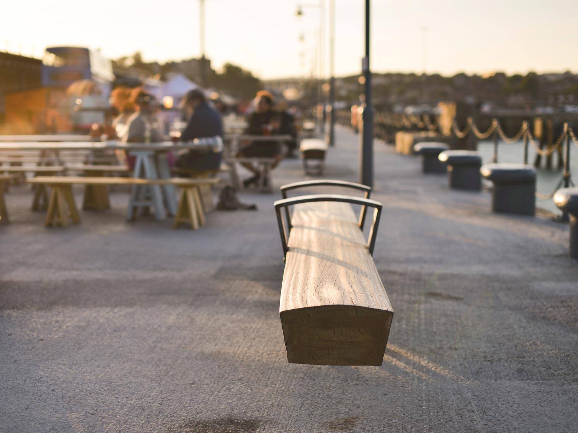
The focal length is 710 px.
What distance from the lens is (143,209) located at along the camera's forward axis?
33.3 feet

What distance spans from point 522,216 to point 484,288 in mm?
4423

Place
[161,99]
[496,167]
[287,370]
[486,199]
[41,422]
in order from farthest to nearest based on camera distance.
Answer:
[161,99] → [486,199] → [496,167] → [287,370] → [41,422]

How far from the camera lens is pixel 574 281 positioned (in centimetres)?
616

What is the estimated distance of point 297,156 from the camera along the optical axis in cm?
2406

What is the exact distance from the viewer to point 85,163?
12.7 m

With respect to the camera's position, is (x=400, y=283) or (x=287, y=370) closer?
(x=287, y=370)

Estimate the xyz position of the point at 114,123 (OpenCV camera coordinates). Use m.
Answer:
(-3.00, -1.61, 12.26)

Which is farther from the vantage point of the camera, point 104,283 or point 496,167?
point 496,167

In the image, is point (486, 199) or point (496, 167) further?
point (486, 199)

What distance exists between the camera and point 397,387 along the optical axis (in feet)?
12.6

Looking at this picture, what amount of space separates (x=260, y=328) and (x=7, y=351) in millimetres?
1616

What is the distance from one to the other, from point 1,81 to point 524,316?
41.5m

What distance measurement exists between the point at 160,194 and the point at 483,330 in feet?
18.7

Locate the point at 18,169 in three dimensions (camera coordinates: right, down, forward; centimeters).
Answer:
(-350, -61, 918)

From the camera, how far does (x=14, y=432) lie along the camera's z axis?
3.23m

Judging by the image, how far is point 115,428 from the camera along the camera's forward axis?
3.28 metres

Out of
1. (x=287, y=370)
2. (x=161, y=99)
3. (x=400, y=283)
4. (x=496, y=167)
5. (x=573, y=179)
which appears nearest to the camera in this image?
(x=287, y=370)

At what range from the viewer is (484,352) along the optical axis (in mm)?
4396

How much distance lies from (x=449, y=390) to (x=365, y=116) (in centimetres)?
947

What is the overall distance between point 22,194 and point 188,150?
4.27m

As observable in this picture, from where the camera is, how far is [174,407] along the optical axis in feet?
11.6

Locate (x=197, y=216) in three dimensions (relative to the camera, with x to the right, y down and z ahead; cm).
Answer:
(-119, 0, 926)
